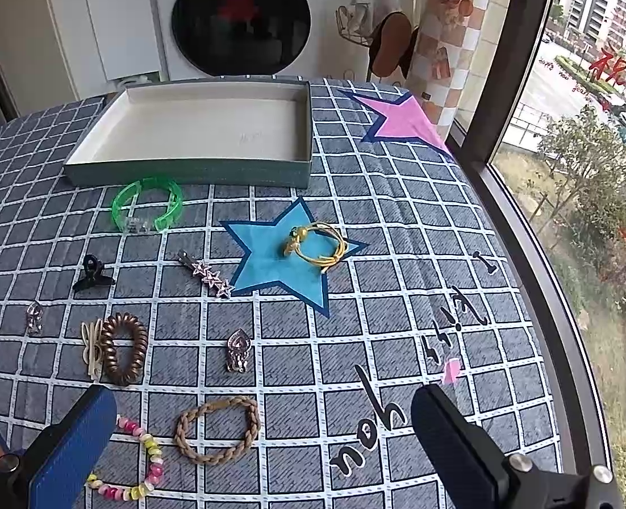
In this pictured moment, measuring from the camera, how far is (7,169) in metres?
0.376

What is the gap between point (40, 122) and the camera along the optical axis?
455mm

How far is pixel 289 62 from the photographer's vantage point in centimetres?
118.6

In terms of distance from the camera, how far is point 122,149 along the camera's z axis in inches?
15.67

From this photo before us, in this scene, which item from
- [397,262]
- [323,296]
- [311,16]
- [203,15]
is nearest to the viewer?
[323,296]

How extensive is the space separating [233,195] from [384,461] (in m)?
0.287

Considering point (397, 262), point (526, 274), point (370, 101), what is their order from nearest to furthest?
1. point (397, 262)
2. point (370, 101)
3. point (526, 274)

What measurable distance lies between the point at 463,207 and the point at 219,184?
28.3 centimetres

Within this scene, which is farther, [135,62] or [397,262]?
[135,62]

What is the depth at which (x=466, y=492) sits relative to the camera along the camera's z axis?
67 mm

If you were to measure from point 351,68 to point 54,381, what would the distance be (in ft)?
4.736

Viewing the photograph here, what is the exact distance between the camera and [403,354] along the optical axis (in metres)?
0.267

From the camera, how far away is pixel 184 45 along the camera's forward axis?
1.068m

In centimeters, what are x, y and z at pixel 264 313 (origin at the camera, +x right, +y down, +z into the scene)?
(-3.9, 4.8, 27.7)

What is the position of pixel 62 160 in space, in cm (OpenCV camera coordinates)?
(-34.2, -14.3, 38.6)

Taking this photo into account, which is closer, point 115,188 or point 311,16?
point 115,188

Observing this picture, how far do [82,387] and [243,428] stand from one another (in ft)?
0.432

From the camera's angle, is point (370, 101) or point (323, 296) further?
point (370, 101)

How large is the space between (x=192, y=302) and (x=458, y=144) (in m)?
1.194

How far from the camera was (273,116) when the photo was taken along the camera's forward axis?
460 millimetres

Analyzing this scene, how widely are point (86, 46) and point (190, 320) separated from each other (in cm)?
125.0

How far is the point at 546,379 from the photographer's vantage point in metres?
0.263

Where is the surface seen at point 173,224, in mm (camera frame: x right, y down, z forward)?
(-136, -31, 325)
